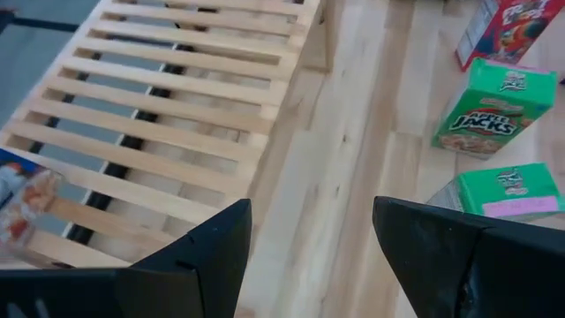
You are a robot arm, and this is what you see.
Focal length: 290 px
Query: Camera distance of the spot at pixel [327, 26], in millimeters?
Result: approximately 381 millimeters
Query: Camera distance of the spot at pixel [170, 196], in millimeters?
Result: approximately 210 millimeters
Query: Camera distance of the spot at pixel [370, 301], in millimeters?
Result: approximately 323 millimeters
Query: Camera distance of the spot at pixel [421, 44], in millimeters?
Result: approximately 468 millimeters
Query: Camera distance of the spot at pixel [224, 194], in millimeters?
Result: approximately 209 millimeters
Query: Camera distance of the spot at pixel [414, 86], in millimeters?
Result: approximately 434 millimeters
